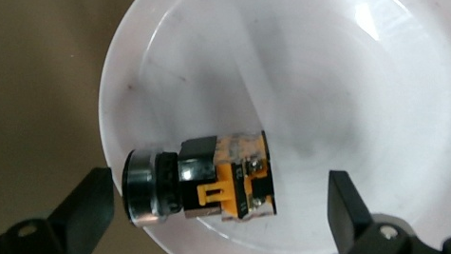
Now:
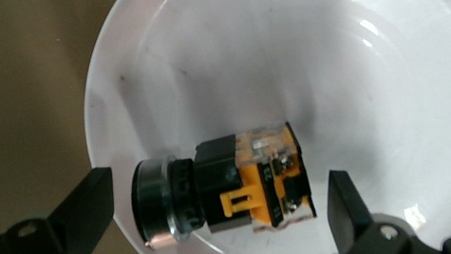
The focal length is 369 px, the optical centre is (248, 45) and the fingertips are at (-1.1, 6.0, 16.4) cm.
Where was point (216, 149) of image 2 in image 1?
[199, 147]
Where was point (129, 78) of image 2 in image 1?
[136, 86]
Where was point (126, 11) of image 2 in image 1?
[131, 29]
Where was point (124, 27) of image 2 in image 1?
[130, 42]
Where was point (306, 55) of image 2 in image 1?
[288, 59]
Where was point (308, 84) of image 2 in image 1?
[291, 85]
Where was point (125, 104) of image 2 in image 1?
[132, 108]
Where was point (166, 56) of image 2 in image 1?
[167, 66]
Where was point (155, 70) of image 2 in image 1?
[157, 79]
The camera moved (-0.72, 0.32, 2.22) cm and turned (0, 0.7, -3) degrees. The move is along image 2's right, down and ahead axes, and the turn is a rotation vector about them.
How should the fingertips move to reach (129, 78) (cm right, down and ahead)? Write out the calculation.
Same point in image 1: (136, 86)
Lens distortion: small
With the camera's turn undone = (136, 86) rotated by (0, -0.7, 3) degrees = (129, 80)
Parallax in y = 80 − 78 = 2 px, too small to triangulate
Depth ≈ 16.2 cm
Right of the camera = (x − centre x) × depth ÷ focal length = (129 − 248) × 16.2 ÷ 369 = -5.2 cm
Down from the camera = (y − centre y) × depth ÷ focal length = (78 − 45) × 16.2 ÷ 369 = 1.4 cm
Offset = (right, down, depth) − fingertips = (-5.2, 1.4, 16.2) − (-1.1, 6.0, 16.4) = (-4.1, -4.6, -0.2) cm
Between the fingers? no
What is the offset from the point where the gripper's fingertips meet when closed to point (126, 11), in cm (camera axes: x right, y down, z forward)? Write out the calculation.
Same point in image 1: (131, 29)
Lens distortion: small
With the camera's turn undone = (131, 29) rotated by (0, -0.7, 3) degrees = (127, 23)
Parallax in y = 23 − 11 = 12 px
Pixels from centre = 23 − 45 = -22 px
Depth = (focal length × move down − pixels from centre × move ahead) ÷ parallax = (369 × 0.32 − (-22) × 2.22) ÷ 12 = (118.08 − (-48.84)) ÷ 12 = 166.92 ÷ 12 = 13.9 cm
Right of the camera = (x − centre x) × depth ÷ focal length = (126 − 248) × 13.9 ÷ 369 = -4.6 cm
Down from the camera = (y − centre y) × depth ÷ focal length = (11 − 45) × 13.9 ÷ 369 = -1.3 cm
Offset = (right, down, depth) − fingertips = (-4.6, -1.3, 13.9) − (-1.1, 6.0, 16.4) = (-3.5, -7.3, -2.5) cm
Between the fingers? no
